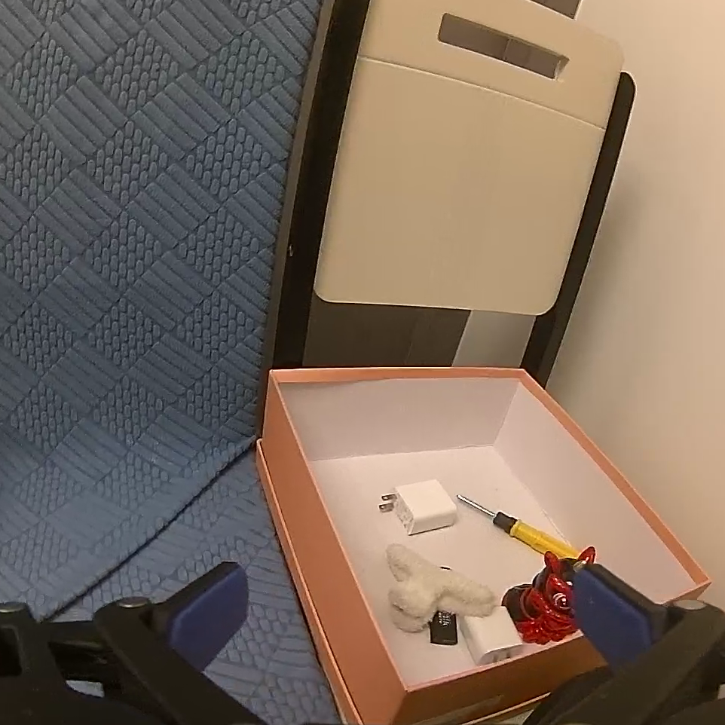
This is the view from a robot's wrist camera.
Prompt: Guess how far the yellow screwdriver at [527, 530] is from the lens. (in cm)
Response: approx. 60.2 cm

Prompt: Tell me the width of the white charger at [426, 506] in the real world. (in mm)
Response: approx. 64 mm

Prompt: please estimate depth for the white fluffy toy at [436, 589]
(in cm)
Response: approx. 50.1 cm

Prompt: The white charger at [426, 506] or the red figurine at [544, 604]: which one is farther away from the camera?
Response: the white charger

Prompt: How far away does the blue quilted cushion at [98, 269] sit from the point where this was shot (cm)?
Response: approx. 45.9 cm

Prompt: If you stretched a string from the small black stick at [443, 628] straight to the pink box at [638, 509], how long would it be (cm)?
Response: approx. 22.1 cm

